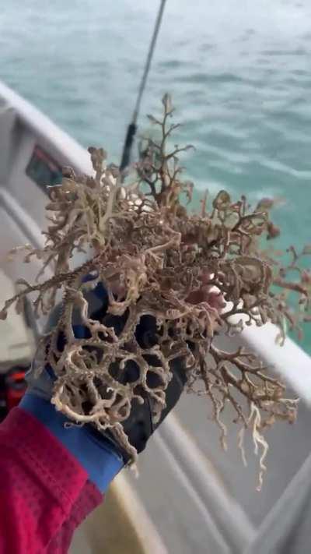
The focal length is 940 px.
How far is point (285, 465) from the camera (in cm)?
79.5
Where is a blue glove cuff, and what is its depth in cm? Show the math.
Location: (78, 442)
Edges: (25, 394), (115, 475)
Apparent size = sqrt((115 - 25)**2 + (475 - 394)**2) = 121 px
Real size ~ 8.5 cm
Distance from the camera = focal length * real size / apparent size = 940 * 8.5 / 121 = 66.0 cm
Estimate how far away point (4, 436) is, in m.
0.655
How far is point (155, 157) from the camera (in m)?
0.672
